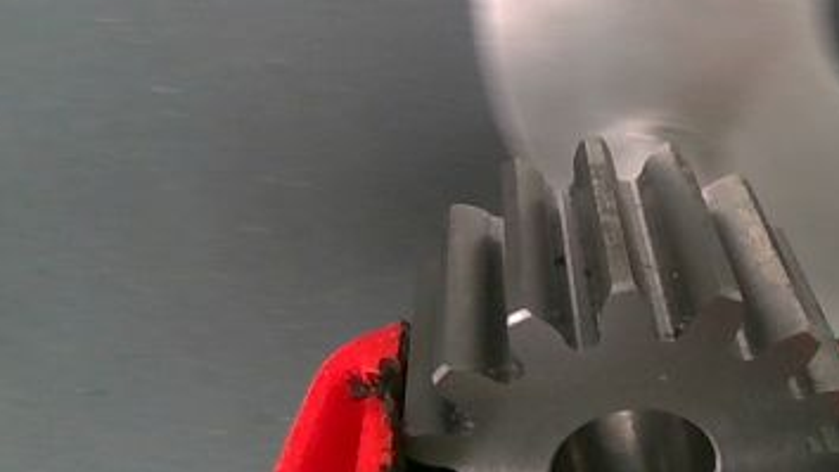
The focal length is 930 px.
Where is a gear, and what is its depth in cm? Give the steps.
Location: (636, 392)
Edges: (411, 455), (814, 301)
Apparent size = sqrt((814 - 411)**2 + (455 - 301)**2) = 431 px
Actual size ~ 3.7 cm
Distance from the camera = focal length * actual size / apparent size = 930 * 3.7 / 431 = 8.0 cm
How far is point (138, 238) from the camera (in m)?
0.137
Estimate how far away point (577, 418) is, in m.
0.078
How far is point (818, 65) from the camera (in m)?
0.121
